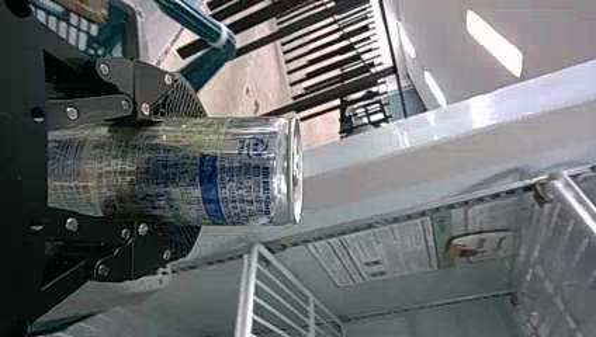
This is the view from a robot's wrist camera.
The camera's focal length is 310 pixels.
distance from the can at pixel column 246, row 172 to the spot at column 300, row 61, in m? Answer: approximately 3.344 m
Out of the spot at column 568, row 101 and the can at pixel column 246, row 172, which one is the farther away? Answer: the spot at column 568, row 101
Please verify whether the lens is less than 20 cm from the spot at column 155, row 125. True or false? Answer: true
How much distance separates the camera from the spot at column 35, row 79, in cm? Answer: approximately 8.5 cm
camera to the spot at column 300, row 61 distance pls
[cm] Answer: approximately 327.4 cm
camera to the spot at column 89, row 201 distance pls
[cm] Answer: approximately 13.6 cm
